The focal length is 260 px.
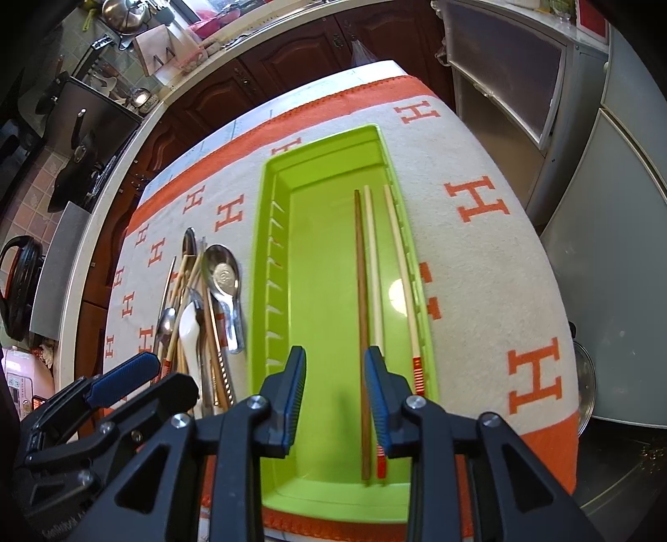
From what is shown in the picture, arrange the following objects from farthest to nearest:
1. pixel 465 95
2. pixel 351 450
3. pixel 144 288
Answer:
pixel 465 95 > pixel 144 288 > pixel 351 450

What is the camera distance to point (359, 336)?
0.186m

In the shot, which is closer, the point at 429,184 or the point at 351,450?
the point at 351,450

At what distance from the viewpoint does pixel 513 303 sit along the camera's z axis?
5.96 inches

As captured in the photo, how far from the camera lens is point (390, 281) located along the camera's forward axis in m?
0.189

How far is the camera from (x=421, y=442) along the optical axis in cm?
6.0

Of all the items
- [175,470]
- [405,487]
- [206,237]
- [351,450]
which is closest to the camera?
[175,470]

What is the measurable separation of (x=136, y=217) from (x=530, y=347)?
0.711 metres

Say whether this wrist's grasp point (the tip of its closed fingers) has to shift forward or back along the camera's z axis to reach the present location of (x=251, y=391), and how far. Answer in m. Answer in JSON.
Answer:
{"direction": "forward", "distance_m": 0.023}

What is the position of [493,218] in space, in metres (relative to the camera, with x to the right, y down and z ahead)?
(0.131, -0.057, 0.175)

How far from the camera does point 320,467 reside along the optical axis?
16.0cm

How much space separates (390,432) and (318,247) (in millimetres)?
176

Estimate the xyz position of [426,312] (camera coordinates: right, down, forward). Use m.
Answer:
(0.049, 0.013, 0.130)

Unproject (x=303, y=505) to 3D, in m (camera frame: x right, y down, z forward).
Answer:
(-0.020, 0.142, 0.120)

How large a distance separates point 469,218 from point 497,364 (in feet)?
0.383

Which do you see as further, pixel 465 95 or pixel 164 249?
pixel 465 95

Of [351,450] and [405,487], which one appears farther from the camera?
[351,450]

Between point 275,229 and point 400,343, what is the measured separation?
0.471 ft

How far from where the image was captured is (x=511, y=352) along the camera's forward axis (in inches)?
5.58

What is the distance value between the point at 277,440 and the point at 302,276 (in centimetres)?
16.4

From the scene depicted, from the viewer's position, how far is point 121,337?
0.324 m

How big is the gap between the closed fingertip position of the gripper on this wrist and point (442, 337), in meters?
0.083

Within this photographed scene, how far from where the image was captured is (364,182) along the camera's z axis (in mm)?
230

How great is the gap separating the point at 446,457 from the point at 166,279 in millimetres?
376

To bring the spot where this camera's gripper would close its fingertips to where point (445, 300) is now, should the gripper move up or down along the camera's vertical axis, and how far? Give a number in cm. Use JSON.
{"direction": "up", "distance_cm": 2.7}

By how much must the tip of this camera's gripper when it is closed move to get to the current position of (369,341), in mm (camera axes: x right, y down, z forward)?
(25, 3, 52)

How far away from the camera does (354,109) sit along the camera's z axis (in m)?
0.284
